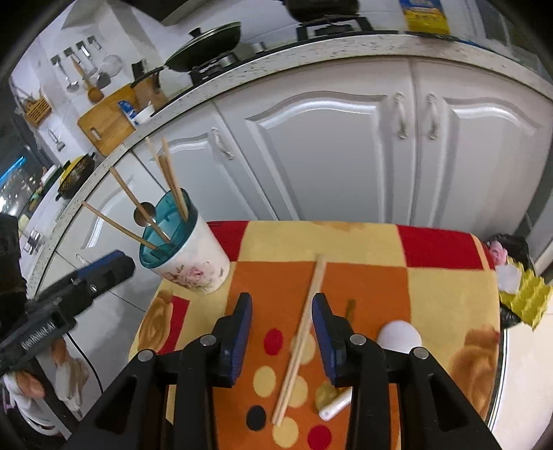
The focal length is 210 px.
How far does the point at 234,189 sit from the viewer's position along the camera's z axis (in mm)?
685

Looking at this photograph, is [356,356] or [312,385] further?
[312,385]

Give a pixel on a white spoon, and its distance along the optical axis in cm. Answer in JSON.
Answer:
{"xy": [399, 338], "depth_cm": 19.5}

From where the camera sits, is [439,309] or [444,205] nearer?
[439,309]

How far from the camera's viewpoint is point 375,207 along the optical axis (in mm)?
568

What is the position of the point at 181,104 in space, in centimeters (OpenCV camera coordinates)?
(-24.5, -35.3, 40.9)

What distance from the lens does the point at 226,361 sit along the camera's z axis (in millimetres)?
70

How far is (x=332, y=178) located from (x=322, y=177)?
2.6cm

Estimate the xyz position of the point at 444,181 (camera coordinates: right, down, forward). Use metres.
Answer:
(0.421, -0.161, 0.404)

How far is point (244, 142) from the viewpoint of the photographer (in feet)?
1.681

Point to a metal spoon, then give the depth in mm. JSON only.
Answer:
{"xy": [140, 217], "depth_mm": 289}

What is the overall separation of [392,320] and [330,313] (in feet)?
0.550

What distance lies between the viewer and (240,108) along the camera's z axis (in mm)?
424

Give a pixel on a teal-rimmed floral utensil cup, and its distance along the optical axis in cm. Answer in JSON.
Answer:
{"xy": [194, 263], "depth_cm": 28.0}

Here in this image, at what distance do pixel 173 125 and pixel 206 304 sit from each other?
51.2cm

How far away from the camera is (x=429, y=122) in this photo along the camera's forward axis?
305mm

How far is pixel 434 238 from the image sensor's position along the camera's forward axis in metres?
0.247

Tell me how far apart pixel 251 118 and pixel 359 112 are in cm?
25.2

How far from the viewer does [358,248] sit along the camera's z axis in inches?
11.38

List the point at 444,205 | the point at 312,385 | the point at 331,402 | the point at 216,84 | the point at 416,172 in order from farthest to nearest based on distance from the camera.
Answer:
the point at 444,205 > the point at 416,172 > the point at 216,84 > the point at 312,385 > the point at 331,402

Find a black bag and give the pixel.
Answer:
[510,316]
